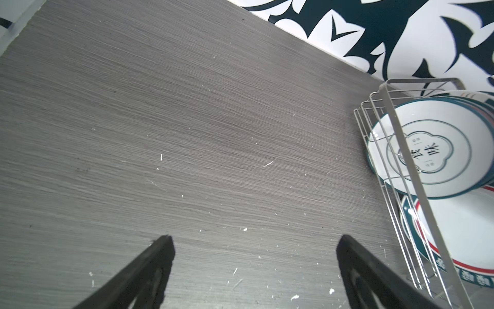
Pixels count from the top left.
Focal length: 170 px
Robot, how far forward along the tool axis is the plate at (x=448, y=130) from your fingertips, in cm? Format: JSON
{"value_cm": 22.7}
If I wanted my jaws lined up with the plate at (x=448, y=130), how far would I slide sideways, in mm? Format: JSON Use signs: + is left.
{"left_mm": -358}
